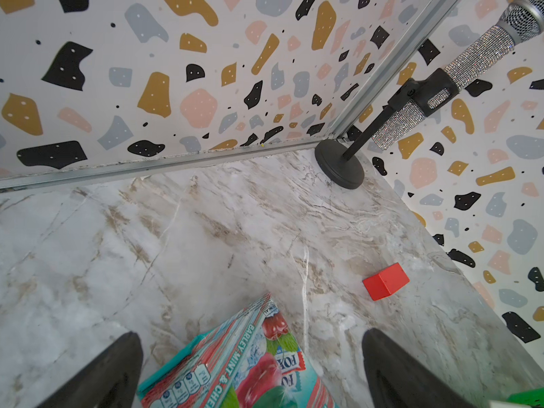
> From where this photo was taken, how far away is point (x=289, y=130), in inches?
19.5
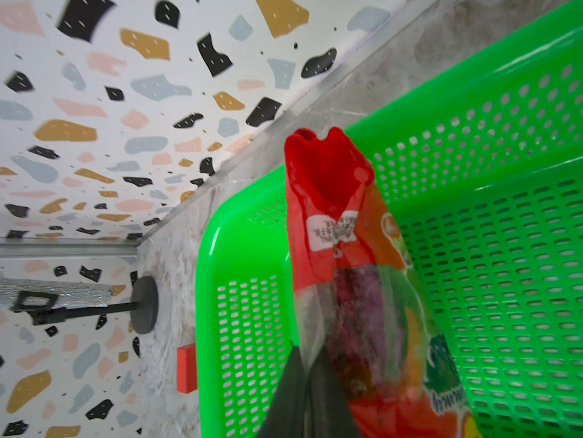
> From where this photo was taken, how far away is point (x=574, y=279), in inches?
5.4
